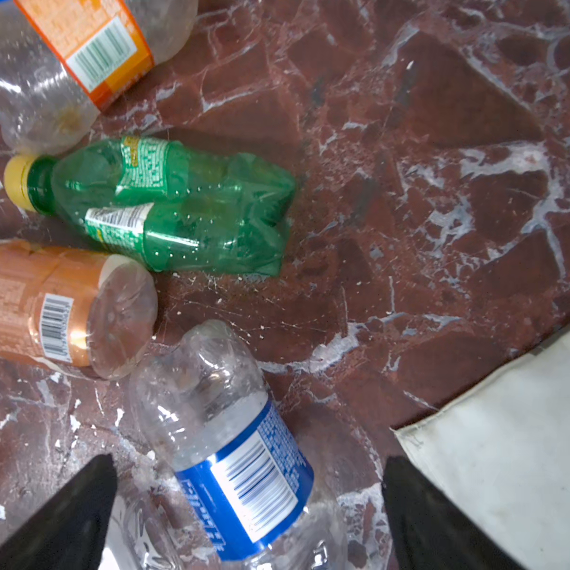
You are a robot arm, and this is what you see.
Operator: If I exchange the positions of the crushed green bottle at pixel 176,207 and the brown bottle at pixel 12,300, which way does the brown bottle at pixel 12,300 travel in this photo, left or right?
Robot: right
Operator: Which is safer from a crop that removes the bottom part of the photo, the brown bottle at pixel 12,300 or the crushed green bottle at pixel 176,207?
Robot: the crushed green bottle
Operator: With a dark bar growing down from the image's top, would the crushed green bottle at pixel 176,207 stay uncovered longer than the brown bottle at pixel 12,300?
Robot: no
Operator: Suppose the brown bottle at pixel 12,300 is dragged straight away from the crushed green bottle at pixel 176,207. Which way does it move in the camera's view, left or right?
Robot: left
